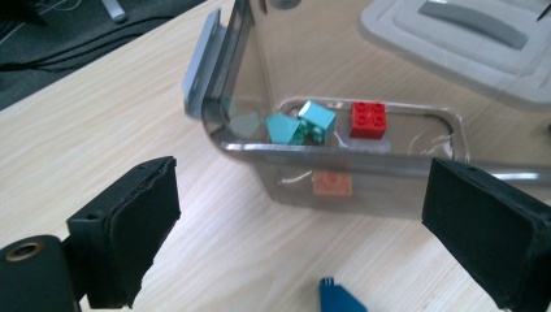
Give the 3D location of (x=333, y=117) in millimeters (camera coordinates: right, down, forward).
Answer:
(54, -36, 265)

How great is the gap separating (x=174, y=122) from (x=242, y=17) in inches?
6.23

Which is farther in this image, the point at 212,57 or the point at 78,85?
the point at 78,85

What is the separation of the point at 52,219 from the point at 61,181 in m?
0.041

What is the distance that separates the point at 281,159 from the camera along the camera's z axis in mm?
144

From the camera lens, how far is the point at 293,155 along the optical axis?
0.470 ft

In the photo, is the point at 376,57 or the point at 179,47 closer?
the point at 376,57

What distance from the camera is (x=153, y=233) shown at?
79 mm

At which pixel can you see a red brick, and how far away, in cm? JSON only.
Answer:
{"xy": [369, 118], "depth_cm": 27.5}

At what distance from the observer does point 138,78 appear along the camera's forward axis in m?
0.356

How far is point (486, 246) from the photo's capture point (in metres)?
0.072

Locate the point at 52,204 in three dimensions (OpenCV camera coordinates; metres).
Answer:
(-0.223, 0.049, 0.281)

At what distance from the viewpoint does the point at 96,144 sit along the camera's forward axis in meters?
0.312

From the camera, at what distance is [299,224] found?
254mm

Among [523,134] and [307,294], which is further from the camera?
[523,134]

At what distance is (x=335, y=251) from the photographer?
241 millimetres

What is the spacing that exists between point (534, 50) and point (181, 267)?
443mm

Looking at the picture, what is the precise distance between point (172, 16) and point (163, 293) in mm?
1495

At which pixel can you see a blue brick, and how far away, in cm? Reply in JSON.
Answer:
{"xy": [338, 298], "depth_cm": 19.6}
